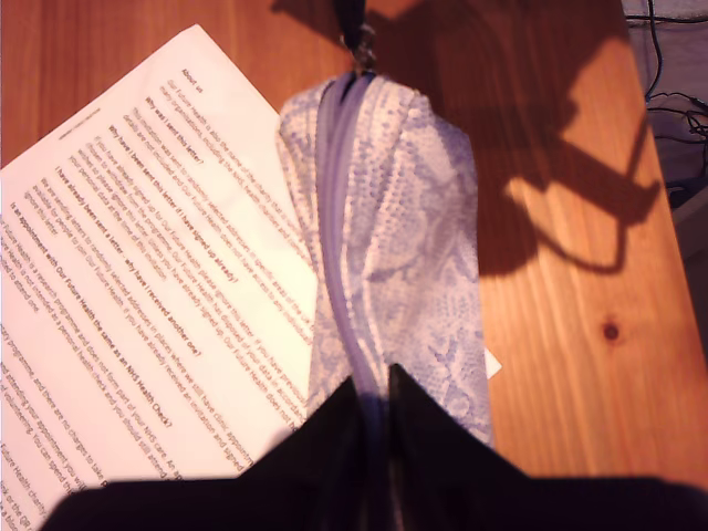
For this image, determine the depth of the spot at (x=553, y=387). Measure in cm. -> roughly 19.9 centimetres
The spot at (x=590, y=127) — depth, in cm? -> roughly 21.8 centimetres
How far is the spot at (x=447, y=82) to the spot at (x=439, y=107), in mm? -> roughly 13 millimetres
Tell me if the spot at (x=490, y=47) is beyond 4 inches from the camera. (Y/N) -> Y
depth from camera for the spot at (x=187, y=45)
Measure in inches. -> roughly 9.3 inches
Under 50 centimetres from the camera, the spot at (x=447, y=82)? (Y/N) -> Y
